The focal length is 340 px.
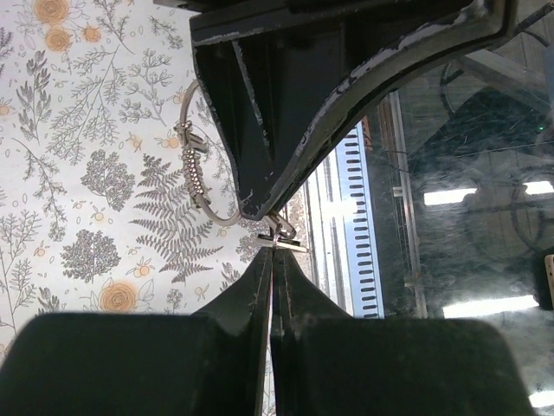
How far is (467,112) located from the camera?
18.63 inches

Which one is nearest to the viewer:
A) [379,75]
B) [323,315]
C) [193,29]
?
[323,315]

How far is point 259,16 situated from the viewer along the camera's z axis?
0.10 metres

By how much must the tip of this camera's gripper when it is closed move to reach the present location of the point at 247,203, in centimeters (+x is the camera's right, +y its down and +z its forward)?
(-1.1, -2.3, 0.7)

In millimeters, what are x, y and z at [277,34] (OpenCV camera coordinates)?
(-1, -58, 109)

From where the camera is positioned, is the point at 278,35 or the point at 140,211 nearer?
the point at 278,35

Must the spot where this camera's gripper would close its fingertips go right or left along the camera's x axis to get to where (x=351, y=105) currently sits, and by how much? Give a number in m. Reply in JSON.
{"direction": "right", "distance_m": 0.028}

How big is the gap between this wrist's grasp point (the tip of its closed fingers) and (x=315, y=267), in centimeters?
27.6

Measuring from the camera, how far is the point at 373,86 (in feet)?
0.34

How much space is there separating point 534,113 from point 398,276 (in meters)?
0.32

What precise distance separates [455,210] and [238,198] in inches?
15.42

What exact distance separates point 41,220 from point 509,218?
1.952ft

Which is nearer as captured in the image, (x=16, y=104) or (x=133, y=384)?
(x=133, y=384)

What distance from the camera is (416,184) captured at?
44.9 cm

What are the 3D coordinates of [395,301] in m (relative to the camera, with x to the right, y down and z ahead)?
(0.148, 0.113, 0.427)

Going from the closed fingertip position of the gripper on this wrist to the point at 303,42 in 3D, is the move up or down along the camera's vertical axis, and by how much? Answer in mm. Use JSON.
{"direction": "up", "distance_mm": 74}

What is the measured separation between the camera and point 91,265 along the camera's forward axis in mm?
379

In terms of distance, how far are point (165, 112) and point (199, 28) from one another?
31.5 cm

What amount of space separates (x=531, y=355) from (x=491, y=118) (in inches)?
12.99

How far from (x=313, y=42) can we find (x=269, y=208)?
0.232 ft

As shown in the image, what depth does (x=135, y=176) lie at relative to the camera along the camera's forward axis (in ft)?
1.30

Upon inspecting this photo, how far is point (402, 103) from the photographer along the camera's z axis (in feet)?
1.51

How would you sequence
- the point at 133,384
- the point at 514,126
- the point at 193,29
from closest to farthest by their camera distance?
the point at 133,384, the point at 193,29, the point at 514,126

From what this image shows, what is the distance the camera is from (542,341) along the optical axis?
45.0 cm

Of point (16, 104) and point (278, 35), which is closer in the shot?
point (278, 35)

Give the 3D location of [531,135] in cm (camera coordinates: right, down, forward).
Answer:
(36.8, -11.2, 48.4)

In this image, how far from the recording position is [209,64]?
0.427 feet
